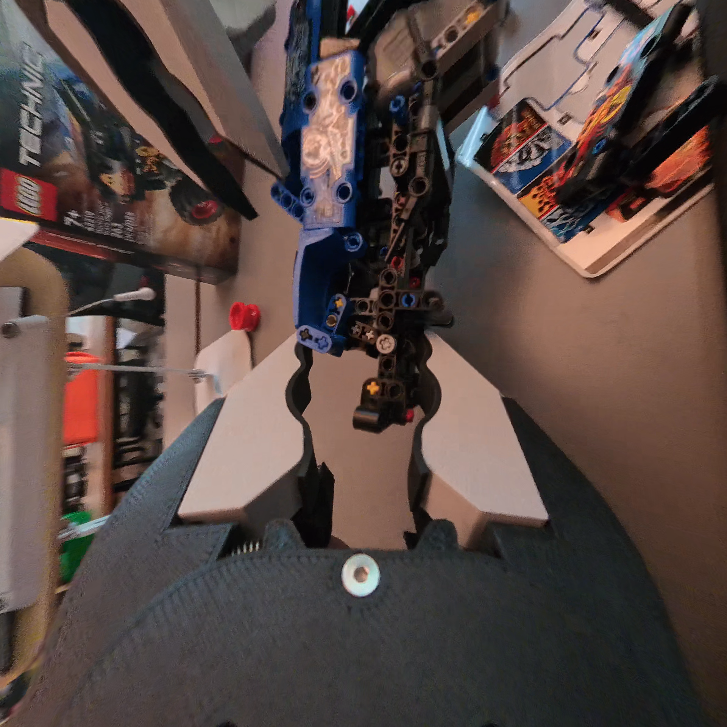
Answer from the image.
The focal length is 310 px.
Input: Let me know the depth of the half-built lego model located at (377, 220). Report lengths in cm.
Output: 12.1 centimeters
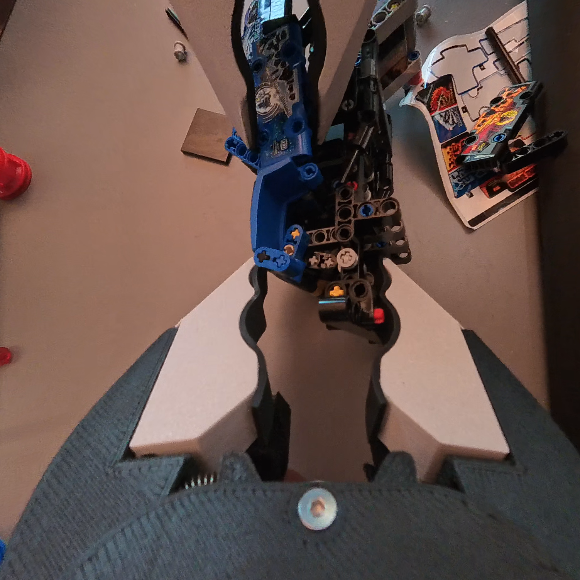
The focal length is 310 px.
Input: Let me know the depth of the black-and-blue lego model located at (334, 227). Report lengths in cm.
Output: 12.9 centimeters
